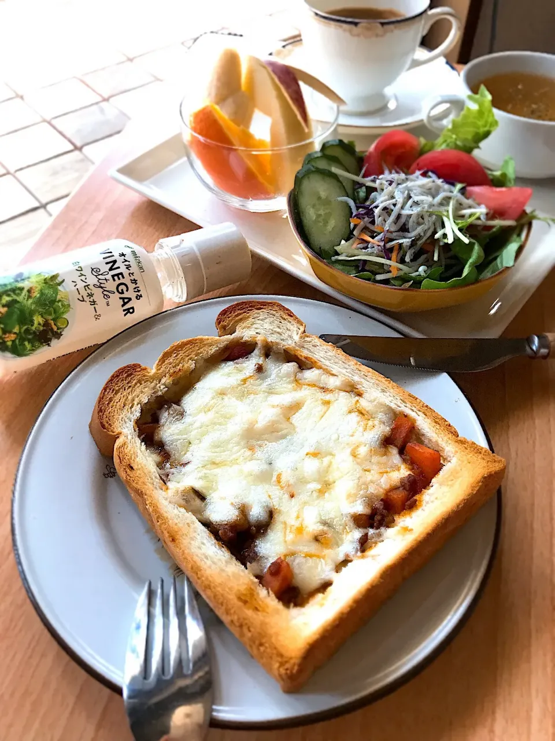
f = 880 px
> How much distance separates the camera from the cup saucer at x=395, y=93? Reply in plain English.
I'd estimate 0.675 meters.
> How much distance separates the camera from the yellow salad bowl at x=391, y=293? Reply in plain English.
I'd estimate 0.470 meters.
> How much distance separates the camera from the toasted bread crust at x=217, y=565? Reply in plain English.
I'd estimate 0.370 meters.
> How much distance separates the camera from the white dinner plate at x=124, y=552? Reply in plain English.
I'd estimate 0.390 meters.
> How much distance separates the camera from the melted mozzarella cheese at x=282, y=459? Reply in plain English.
I'd estimate 0.395 meters.
